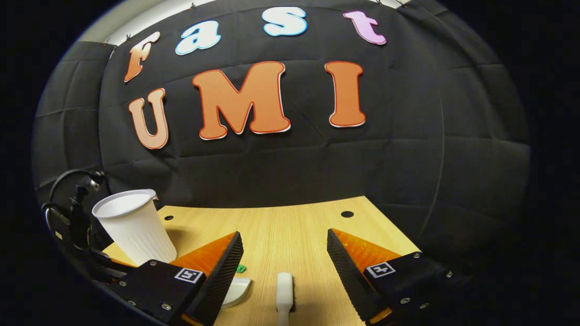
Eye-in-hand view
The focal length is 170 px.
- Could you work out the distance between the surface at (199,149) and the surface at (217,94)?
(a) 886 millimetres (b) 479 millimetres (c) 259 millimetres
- (c)
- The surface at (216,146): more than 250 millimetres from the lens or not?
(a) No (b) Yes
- (b)
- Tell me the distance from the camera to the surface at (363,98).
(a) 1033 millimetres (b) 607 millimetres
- (b)
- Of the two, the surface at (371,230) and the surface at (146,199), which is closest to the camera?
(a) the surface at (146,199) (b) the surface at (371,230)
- (a)
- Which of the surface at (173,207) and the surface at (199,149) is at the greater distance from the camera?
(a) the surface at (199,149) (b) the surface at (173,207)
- (b)
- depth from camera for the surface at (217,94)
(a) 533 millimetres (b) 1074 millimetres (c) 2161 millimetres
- (a)
